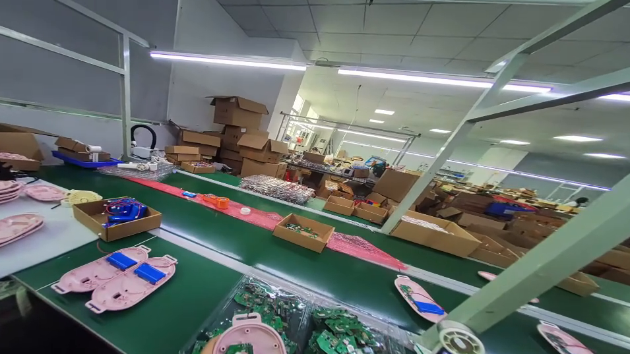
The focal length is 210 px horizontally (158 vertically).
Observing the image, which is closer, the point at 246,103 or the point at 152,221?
the point at 152,221

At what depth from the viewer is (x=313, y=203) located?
58.62 inches

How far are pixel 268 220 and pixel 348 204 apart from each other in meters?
0.696

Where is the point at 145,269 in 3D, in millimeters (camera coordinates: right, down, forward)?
(-416, 304, 400)

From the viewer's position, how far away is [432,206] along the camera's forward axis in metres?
4.509

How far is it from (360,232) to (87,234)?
1.236 meters

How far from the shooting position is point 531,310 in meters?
0.882

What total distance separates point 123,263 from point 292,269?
3.084 ft

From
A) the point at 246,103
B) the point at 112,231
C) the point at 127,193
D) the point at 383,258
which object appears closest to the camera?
the point at 112,231

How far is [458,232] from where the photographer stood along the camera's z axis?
1432mm

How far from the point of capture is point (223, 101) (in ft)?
8.561

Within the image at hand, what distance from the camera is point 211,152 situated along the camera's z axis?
288.7cm

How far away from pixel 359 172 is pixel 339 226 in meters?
2.785

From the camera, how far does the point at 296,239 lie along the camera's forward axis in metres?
0.794

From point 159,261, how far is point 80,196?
50.2cm

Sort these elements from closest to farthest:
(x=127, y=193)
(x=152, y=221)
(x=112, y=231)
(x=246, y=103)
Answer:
1. (x=112, y=231)
2. (x=152, y=221)
3. (x=127, y=193)
4. (x=246, y=103)

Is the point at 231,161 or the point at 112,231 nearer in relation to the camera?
the point at 112,231

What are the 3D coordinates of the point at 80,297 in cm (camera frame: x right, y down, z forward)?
(-49.3, 33.9, 29.5)

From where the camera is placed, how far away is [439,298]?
718 mm

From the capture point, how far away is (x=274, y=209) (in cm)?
136.4

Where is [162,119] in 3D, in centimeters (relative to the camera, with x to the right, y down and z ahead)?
(-199.9, -103.6, 247.4)

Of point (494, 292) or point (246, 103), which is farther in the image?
point (246, 103)

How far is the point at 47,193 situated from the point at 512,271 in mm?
1389
